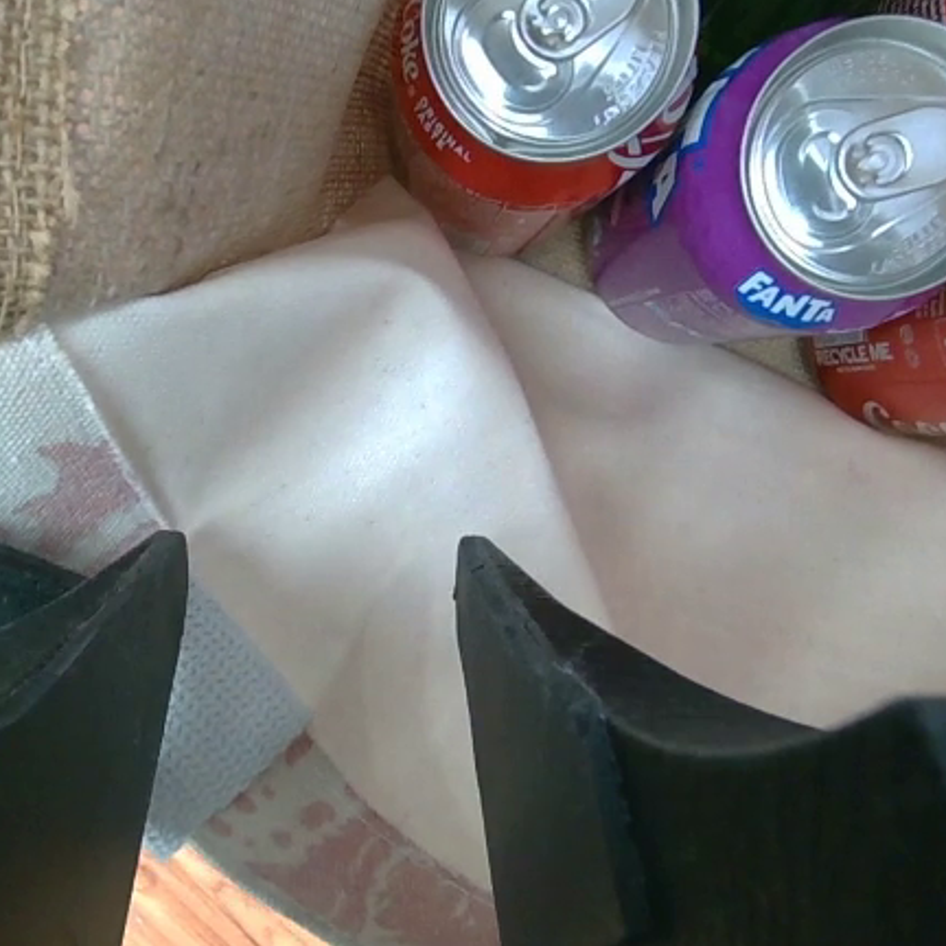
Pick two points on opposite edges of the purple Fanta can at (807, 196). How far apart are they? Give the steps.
Real size ≈ 5.9 cm
Edges: (793, 31), (820, 331)
Size in pixels = √((820 - 793)² + (331 - 31)²) = 301 px
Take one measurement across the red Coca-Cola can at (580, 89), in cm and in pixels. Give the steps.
Real size ≈ 6.0 cm
Edges: (395, 89), (690, 89)
Size in pixels = 690 - 395 = 295 px
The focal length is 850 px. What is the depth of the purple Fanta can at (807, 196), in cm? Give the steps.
Depth = focal length × real size / size in pixels = 850 × 5.9 / 301 = 16.7 cm
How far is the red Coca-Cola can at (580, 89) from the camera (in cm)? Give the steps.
Depth = focal length × real size / size in pixels = 850 × 6.0 / 295 = 17.3 cm
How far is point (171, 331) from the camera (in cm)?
13.9
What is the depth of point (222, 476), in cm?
15.6
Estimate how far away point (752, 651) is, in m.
0.223
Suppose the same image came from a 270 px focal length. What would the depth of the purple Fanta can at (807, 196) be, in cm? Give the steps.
Depth = focal length × real size / size in pixels = 270 × 5.9 / 301 = 5.3 cm
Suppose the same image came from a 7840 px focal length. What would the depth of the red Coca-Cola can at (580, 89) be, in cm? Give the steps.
Depth = focal length × real size / size in pixels = 7840 × 6.0 / 295 = 159.5 cm
